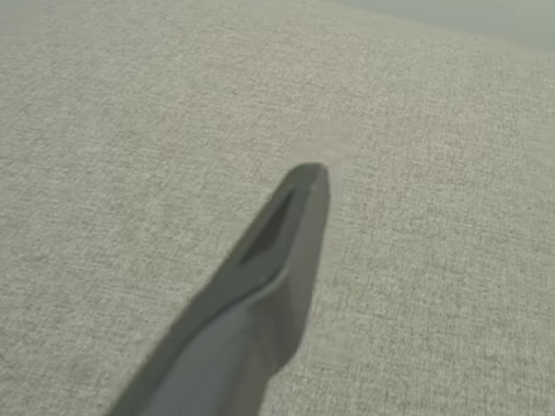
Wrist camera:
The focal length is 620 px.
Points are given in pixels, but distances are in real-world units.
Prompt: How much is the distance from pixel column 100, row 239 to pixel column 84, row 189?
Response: About 3.2 cm.

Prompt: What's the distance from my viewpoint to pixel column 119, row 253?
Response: About 25.3 cm.

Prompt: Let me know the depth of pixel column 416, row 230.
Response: About 25.8 cm.

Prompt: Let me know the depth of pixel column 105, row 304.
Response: About 23.6 cm.

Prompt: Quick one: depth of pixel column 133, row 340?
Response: About 22.5 cm.

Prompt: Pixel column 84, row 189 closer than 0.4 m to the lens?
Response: Yes.

